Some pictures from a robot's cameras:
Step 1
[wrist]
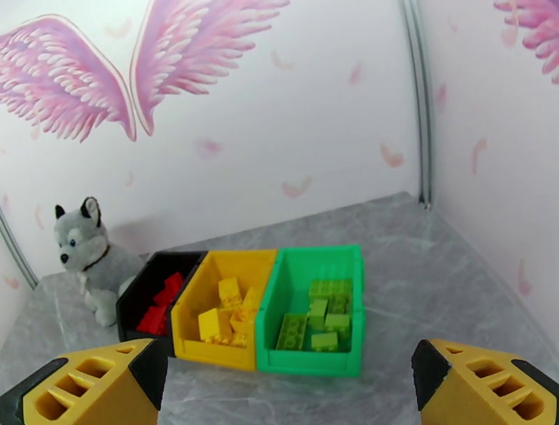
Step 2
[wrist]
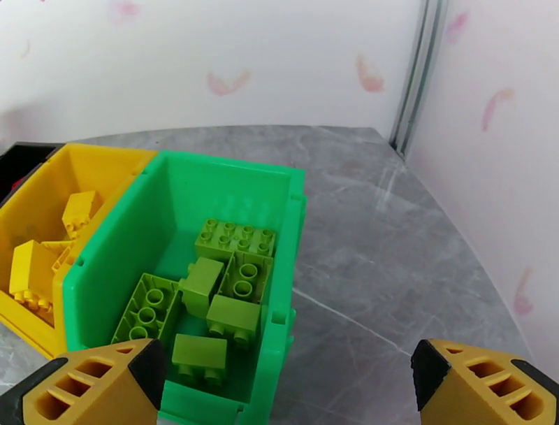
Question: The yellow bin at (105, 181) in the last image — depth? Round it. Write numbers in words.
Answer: Twenty-four centimetres

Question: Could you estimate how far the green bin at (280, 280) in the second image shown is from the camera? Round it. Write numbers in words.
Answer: Fourteen centimetres

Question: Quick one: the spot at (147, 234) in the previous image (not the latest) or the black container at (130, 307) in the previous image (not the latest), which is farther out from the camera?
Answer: The spot at (147, 234) in the previous image (not the latest)

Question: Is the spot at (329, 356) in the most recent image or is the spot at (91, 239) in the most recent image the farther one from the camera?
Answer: The spot at (329, 356) in the most recent image

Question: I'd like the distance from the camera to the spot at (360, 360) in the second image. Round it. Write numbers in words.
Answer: Nineteen centimetres

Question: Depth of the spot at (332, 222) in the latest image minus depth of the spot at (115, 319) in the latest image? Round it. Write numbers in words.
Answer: Thirteen centimetres

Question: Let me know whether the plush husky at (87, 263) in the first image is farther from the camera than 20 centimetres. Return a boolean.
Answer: True

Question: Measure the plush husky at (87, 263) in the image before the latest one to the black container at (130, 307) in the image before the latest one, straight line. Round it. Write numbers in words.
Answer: Eleven centimetres

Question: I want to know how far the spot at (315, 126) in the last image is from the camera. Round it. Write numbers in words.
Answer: Forty-seven centimetres

